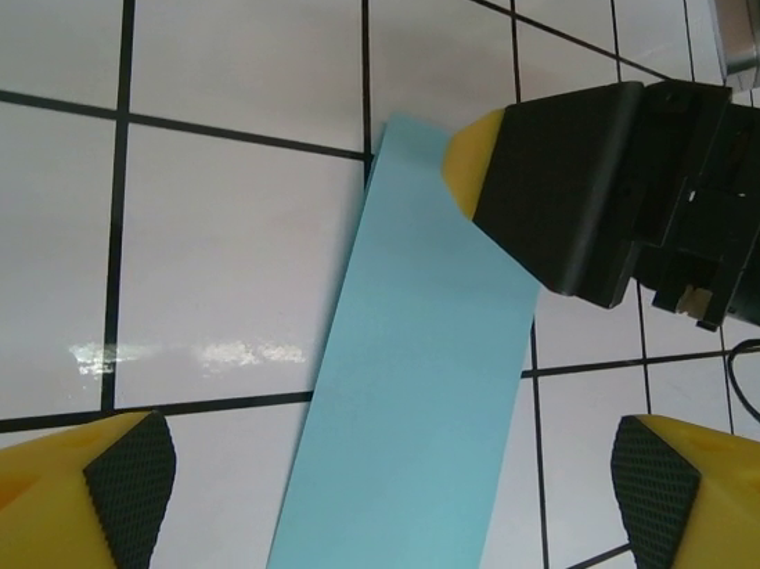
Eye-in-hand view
**Sideways move to line up with the paper @ (414,375), please. Answer in inches.**
Right 0.4 inches

**Along the gripper's pointing direction, how far is the fingertip plane from the paper @ (414,375)?
A. 4.7 inches
B. 2.8 inches**
A. 4.7 inches

